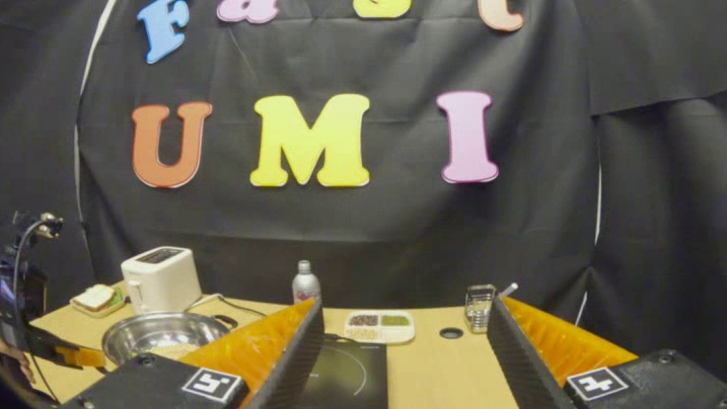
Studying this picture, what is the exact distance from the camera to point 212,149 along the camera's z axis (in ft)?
3.11

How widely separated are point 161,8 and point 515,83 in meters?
1.42

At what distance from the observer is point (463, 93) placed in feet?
2.89

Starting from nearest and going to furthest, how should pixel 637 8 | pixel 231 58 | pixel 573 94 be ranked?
pixel 637 8 < pixel 573 94 < pixel 231 58

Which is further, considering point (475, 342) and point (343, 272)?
point (343, 272)

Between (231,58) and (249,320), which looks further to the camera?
(231,58)

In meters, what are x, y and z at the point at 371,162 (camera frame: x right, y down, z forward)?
(0.023, -0.138, 0.943)

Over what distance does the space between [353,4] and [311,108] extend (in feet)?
1.50

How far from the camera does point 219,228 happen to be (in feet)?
3.16

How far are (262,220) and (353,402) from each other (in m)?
0.69

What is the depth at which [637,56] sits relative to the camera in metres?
0.56

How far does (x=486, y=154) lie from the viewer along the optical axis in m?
0.88

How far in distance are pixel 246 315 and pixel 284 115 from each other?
2.175 feet

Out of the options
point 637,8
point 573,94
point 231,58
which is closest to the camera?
point 637,8

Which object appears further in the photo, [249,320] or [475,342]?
[249,320]

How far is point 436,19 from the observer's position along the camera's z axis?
35.22 inches

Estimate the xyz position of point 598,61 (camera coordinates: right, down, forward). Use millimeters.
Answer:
(725, -499, 725)

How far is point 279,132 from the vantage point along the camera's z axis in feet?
3.12

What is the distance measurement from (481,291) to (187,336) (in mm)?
678

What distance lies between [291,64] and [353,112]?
27.9cm

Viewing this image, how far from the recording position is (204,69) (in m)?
0.93

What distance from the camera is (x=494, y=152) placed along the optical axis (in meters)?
0.88

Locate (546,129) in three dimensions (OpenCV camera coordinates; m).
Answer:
(0.549, -0.253, 0.853)
